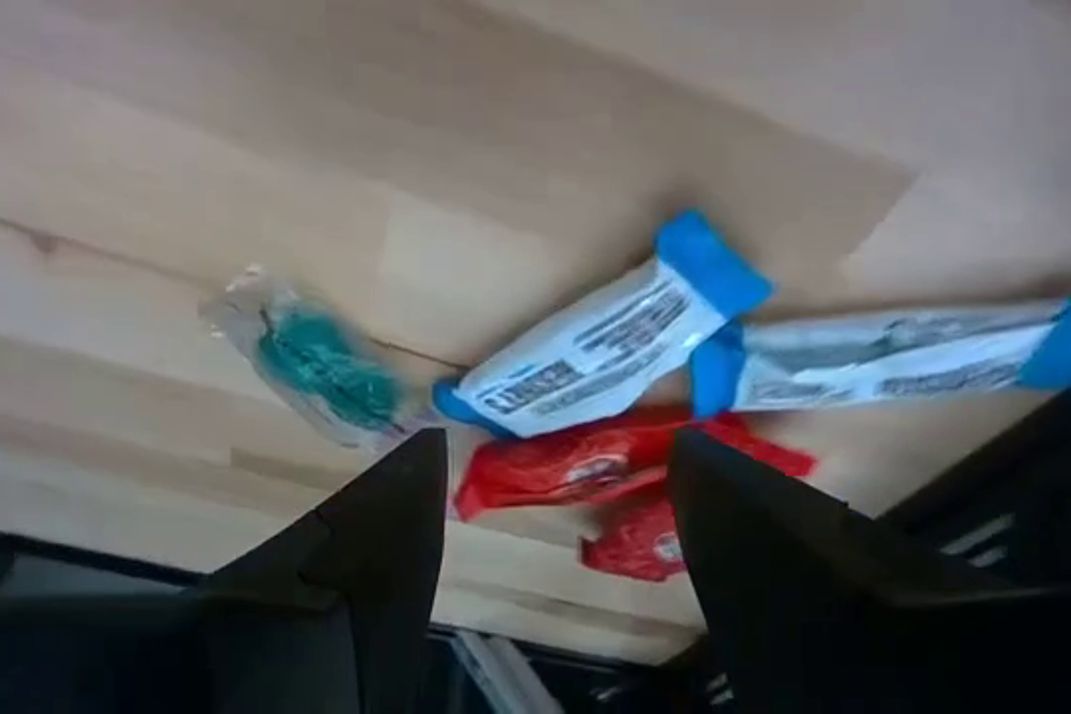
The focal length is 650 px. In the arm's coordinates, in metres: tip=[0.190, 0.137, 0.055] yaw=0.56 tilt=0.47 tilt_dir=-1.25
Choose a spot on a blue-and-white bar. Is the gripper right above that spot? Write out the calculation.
Blue-and-white bar: pixel (605, 348)
Spot straight below the gripper: (591, 237)
Gap right in the image ≈ 0.006 m
Gap up in the image ≈ -0.023 m
Image right, in the arm's axes = (cos(yaw), sin(yaw)) = (cos(0.56), sin(0.56)) = (0.847, 0.531)
Image up, in the arm's axes = (-sin(yaw), cos(yaw)) = (-0.531, 0.847)
Move = gap right × image right + gap up × image up = 0.006 × (0.847, 0.531) + (-0.023) × (-0.531, 0.847) = (0.017, -0.016) m
Target = tip + move = (0.190, 0.137) + (0.017, -0.016) = (0.207, 0.121) m
Distance to move = √(0.017² + (-0.016)²) = 0.023 m
Lined up (within 0.02 m)? 0.023 ≥ 0.02, so no
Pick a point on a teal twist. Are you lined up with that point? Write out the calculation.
Teal twist: pixel (320, 357)
Spot straight below the gripper: (591, 237)
Gap right in the image ≈ -0.071 m
Gap up in the image ≈ -0.040 m
Image right, in the arm's axes = (cos(yaw), sin(yaw)) = (cos(0.56), sin(0.56)) = (0.847, 0.531)
Image up, in the arm's axes = (-sin(yaw), cos(yaw)) = (-0.531, 0.847)
Move = gap right × image right + gap up × image up = -0.071 × (0.847, 0.531) + (-0.040) × (-0.531, 0.847) = (-0.039, -0.072) m
Target = tip + move = (0.190, 0.137) + (-0.039, -0.072) = (0.151, 0.065) m
Distance to move = √((-0.039)² + (-0.072)²) = 0.082 m
Lined up (within 0.02 m)? 0.082 ≥ 0.02, so no
